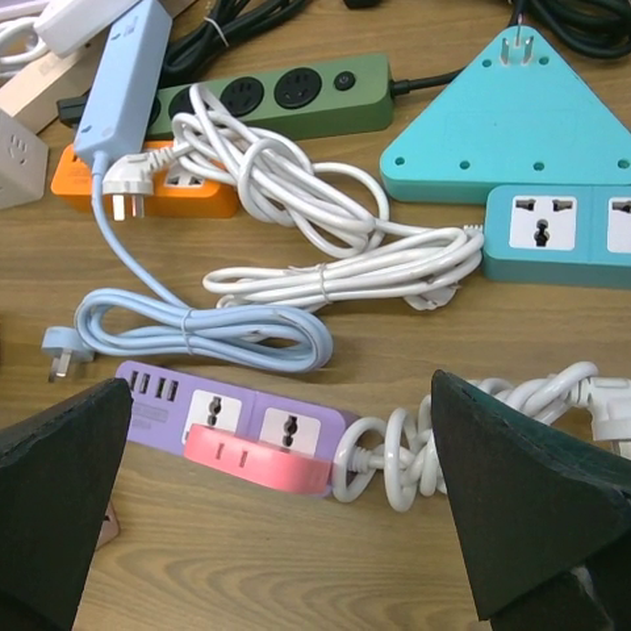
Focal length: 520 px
Operator: How far from the tips of my gripper is the teal triangular hub at (518, 125)? Answer in millimetres. Answer in JSON.
Robot: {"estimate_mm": 255}
Operator: How far from the tips of my gripper is the orange power strip at (150, 195)? Answer in millimetres. Answer in JSON.
Robot: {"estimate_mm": 266}
Operator: How far from the tips of my gripper is the teal two-socket strip at (604, 237)? Answer in millimetres. Answer in JSON.
Robot: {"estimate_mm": 223}
Operator: How far from the tips of my gripper is the white flat plug at (623, 408)? Answer in millimetres. Answer in JSON.
Robot: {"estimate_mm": 169}
Operator: How far from the tips of my gripper is the dark green power strip at (281, 99)? Answer in millimetres. Answer in JSON.
Robot: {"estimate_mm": 291}
